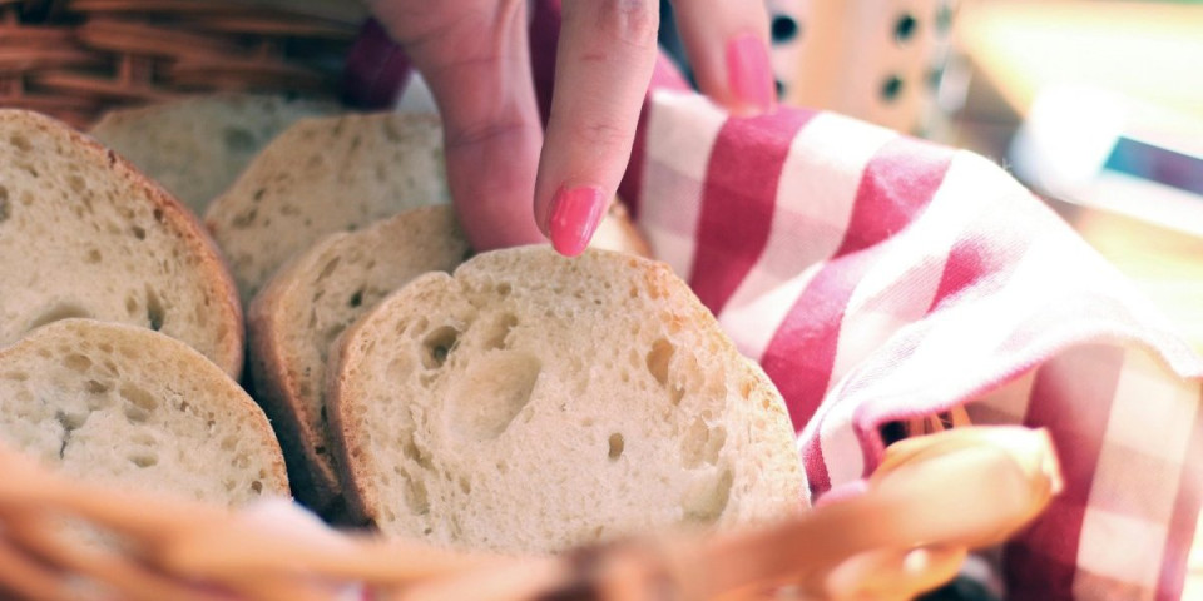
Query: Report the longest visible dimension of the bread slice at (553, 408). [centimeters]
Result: That's around 9 cm.
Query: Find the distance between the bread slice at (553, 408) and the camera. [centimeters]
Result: It's 31 cm away.
